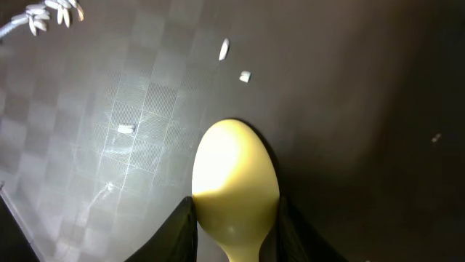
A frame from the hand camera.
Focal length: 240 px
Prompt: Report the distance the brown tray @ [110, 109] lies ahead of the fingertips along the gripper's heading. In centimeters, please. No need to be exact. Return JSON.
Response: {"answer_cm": 2}

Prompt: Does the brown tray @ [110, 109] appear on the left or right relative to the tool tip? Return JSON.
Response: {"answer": "left"}

